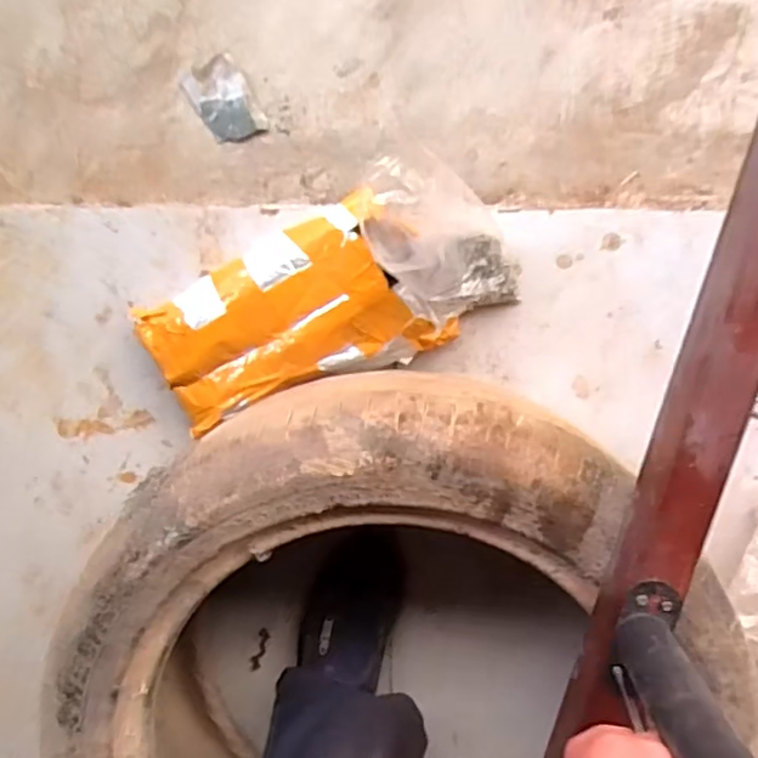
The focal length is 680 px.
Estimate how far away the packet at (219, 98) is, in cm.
81.5
